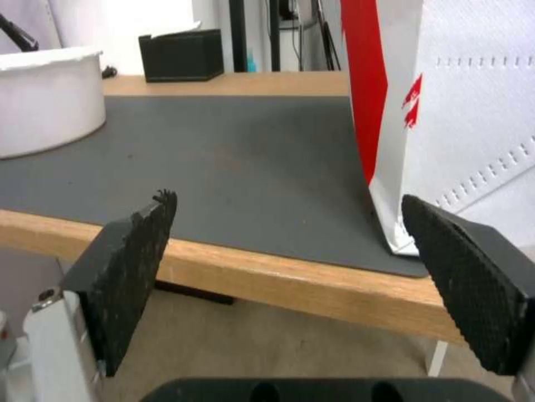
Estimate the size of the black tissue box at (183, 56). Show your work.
Real span ~ 23.1 cm
Endpoints: (142, 60), (222, 53)
Span in the image = sqrt((222 - 142)**2 + (60 - 53)**2) = 80 px
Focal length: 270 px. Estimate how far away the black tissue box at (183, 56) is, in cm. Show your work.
Depth = focal length * real span / span in the image = 270 * 23.1 / 80 = 78.0 cm
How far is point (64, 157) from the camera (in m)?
0.41
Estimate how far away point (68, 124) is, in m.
0.41
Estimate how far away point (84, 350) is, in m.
0.07
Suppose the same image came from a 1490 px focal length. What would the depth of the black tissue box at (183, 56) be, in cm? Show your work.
Depth = focal length * real span / span in the image = 1490 * 23.1 / 80 = 430.2 cm
